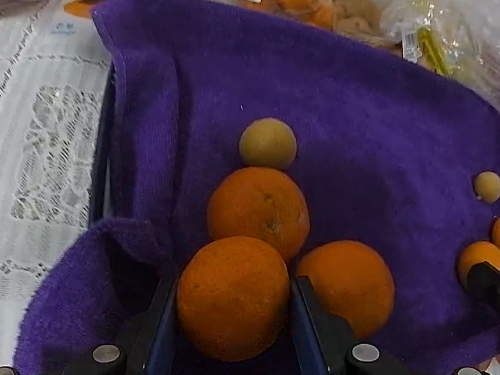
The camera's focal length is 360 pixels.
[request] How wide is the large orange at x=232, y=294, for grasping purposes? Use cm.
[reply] 3.5 centimetres
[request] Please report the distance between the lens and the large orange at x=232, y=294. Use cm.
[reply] 10.1 centimetres
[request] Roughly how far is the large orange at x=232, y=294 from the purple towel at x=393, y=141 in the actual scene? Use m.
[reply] 0.182 metres
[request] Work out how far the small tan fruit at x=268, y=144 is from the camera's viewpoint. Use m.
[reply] 0.162 metres
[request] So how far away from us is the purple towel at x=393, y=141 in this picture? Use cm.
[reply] 22.9 centimetres
